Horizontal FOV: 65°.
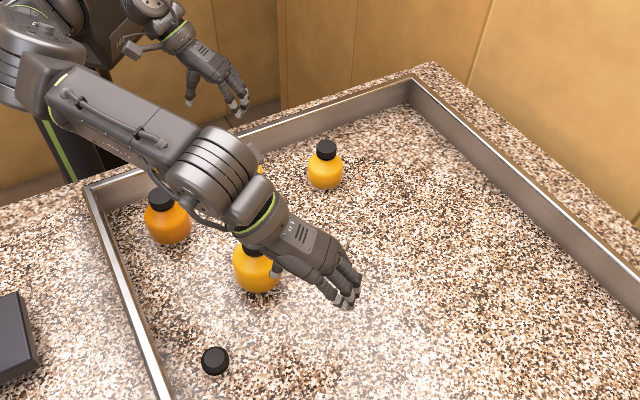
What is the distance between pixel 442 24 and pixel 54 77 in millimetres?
865

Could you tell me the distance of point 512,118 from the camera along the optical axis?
3.448 ft

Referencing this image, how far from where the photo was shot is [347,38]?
152.0 centimetres

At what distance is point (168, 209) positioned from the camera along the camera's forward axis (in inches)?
28.93

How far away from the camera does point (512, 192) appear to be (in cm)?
84.3

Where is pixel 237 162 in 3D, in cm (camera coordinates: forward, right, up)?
(47.1, -7.7, 3.5)

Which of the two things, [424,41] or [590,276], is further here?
[424,41]

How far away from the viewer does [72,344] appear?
666 millimetres

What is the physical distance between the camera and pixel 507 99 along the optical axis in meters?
1.044

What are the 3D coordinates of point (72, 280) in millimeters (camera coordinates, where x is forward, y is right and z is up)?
(728, -359, -117)

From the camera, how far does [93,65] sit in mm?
1021

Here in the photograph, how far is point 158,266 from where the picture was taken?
2.454 feet

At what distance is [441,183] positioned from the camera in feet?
2.868

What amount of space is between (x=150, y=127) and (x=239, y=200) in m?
0.111

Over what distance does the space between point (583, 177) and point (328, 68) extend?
3.201ft

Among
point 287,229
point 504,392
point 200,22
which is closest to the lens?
point 287,229

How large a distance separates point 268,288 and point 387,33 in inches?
34.33

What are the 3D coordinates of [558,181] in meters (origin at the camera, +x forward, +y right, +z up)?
(0.886, 0.421, 0.033)

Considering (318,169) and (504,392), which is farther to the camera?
(318,169)

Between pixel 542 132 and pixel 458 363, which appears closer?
pixel 458 363

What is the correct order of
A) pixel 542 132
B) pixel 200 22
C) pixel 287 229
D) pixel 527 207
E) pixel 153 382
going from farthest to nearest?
pixel 200 22
pixel 542 132
pixel 527 207
pixel 153 382
pixel 287 229

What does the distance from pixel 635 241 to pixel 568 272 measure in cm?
14.2

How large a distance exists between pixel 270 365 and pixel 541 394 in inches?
13.75
